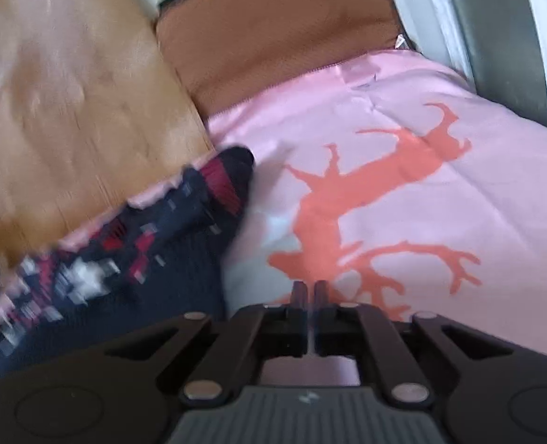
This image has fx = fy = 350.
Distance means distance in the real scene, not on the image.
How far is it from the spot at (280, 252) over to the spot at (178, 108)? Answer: approx 35.3 centimeters
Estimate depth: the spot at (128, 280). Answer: Around 23.4 centimeters.
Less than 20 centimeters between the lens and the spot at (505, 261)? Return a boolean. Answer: True
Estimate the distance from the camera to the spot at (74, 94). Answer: I'd say 46.0 centimeters.
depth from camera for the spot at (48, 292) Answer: Approximately 26.1 centimeters.
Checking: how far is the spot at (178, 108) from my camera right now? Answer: Maybe 47.8 centimeters.
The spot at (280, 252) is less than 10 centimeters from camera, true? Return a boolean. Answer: False
